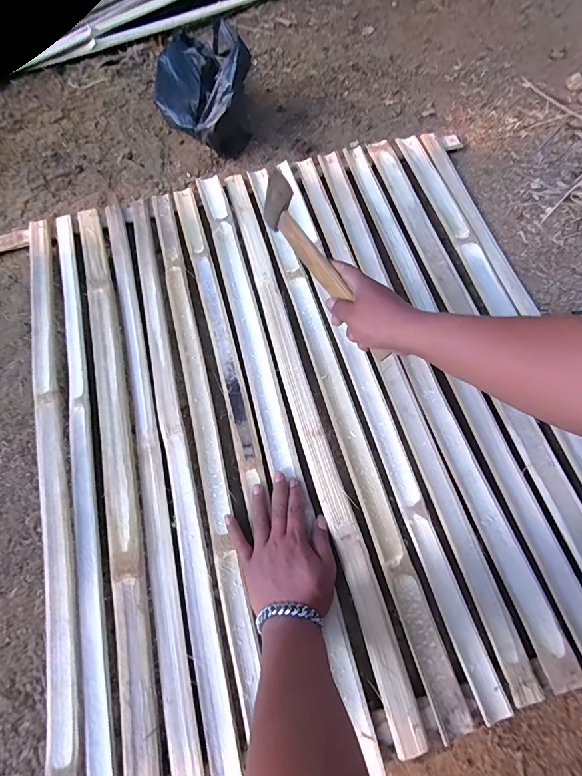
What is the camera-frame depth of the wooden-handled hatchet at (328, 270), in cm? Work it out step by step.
Edges: (267, 170), (381, 362)
True span across the line of sight ≈ 29.1 cm
Span in pixels = √((381 - 267)² + (362 - 170)²) = 223 px
Focal length ≈ 380 px
Distance = focal length × true span / span in pixels = 380 × 29.1 / 223 = 49.6 cm
